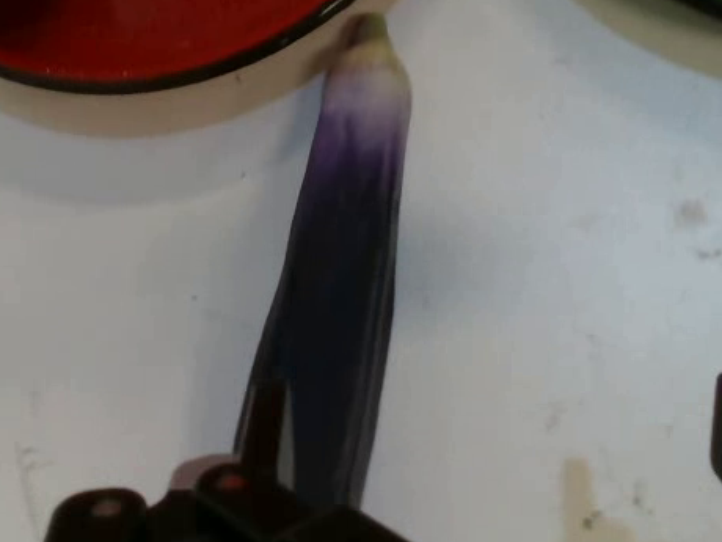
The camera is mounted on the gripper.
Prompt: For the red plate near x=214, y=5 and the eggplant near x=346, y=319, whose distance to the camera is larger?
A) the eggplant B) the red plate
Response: B

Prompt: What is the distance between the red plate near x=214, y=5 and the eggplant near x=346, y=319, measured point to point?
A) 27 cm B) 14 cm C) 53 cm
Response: B

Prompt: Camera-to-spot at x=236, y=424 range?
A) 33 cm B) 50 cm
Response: A

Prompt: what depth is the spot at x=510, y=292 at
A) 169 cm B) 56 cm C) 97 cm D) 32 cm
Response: D

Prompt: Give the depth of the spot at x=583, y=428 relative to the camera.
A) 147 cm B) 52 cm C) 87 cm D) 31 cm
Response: D

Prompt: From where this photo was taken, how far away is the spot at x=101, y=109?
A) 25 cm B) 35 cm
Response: B

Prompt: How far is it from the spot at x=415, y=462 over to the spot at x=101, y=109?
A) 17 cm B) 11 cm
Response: A

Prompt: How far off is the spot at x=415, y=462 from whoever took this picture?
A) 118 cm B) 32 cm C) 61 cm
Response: B

